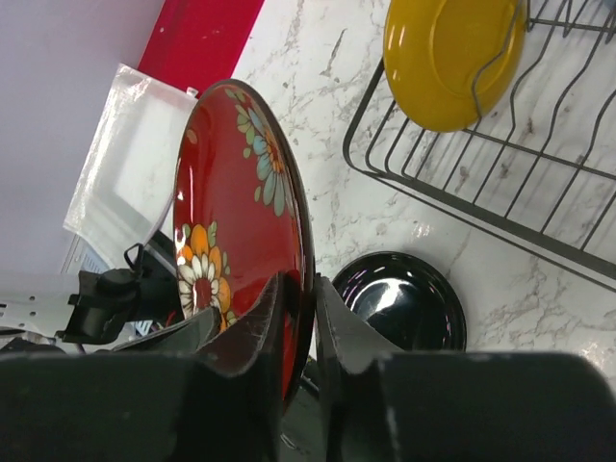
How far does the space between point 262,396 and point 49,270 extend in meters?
0.860

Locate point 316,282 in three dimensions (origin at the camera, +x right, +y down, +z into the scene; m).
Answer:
(0.003, 0.018, 0.132)

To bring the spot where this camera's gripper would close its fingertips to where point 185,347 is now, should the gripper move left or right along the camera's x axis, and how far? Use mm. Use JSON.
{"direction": "left", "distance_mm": 69}

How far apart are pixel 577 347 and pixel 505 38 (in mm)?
262

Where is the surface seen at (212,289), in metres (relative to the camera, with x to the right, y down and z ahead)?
(-0.055, 0.034, 0.221)

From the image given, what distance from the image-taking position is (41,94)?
1.995 ft

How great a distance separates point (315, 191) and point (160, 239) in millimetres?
294

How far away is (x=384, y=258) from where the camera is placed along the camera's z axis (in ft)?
1.251

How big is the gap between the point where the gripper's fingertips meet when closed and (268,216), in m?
0.034

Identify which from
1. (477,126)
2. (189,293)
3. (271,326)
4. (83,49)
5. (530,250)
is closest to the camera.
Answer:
(271,326)

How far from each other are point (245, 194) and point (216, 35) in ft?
1.707

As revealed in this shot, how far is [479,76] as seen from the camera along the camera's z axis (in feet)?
1.032

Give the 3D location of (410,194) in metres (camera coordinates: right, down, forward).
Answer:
(0.108, -0.038, 0.390)

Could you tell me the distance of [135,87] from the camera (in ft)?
2.220

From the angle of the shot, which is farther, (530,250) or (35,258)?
(35,258)

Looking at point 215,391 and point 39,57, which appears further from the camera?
point 39,57

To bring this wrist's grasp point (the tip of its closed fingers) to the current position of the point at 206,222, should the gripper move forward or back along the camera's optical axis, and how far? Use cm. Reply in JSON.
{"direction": "forward", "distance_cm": 7.0}

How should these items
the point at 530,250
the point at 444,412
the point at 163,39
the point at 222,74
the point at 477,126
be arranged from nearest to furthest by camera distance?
the point at 444,412
the point at 530,250
the point at 477,126
the point at 222,74
the point at 163,39

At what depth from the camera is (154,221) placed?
2.027 feet

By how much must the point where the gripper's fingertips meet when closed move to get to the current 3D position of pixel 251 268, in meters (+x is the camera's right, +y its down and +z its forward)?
(-0.024, -0.003, 0.031)

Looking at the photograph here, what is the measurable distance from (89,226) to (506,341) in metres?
0.716

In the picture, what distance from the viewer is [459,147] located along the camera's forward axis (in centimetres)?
37.3

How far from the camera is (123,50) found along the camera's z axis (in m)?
0.666

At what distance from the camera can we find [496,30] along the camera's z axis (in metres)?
0.304

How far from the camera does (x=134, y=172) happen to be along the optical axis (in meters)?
0.666

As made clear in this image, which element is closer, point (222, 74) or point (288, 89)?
point (288, 89)

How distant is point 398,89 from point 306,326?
24.2cm
